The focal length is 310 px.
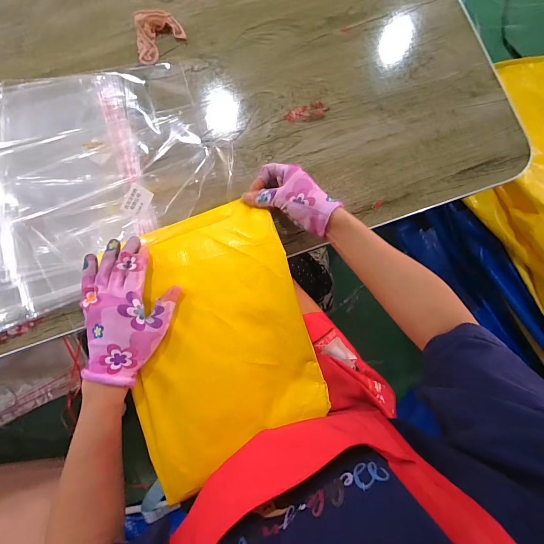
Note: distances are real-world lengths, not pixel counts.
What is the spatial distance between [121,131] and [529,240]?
812mm

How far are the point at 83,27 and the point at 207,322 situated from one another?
22.07 inches

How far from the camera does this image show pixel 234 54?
519 millimetres

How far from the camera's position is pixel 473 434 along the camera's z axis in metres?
0.249

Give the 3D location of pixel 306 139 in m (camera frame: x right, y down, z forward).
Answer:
(0.055, -0.216, 0.498)

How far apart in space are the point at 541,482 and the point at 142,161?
561 mm

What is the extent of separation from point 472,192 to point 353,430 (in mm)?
416

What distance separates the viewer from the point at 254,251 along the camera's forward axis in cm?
39.5

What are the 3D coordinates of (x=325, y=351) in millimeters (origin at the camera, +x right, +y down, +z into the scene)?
(85, 126, 489)

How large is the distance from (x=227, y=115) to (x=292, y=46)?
0.555 feet

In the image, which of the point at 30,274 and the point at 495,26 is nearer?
the point at 30,274

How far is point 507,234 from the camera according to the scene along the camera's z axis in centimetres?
68.1

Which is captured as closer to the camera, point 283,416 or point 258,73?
point 283,416

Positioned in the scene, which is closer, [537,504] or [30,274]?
[537,504]

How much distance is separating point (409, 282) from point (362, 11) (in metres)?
0.487

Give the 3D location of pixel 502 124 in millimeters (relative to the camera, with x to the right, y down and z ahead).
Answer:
(384, -247, 511)

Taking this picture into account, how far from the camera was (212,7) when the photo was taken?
1.744 feet

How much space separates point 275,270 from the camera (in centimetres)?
39.5

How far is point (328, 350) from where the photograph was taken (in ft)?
1.610

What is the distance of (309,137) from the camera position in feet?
1.637

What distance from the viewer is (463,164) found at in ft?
1.642

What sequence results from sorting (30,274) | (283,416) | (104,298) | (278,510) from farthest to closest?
(30,274)
(283,416)
(104,298)
(278,510)

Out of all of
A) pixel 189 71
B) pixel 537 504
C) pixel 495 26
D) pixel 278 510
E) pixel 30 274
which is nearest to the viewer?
pixel 537 504
